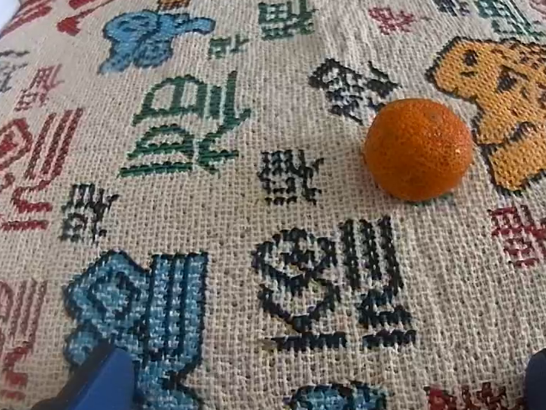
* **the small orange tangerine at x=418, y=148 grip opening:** 0.031 m.
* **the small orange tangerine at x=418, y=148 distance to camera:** 0.129 m.
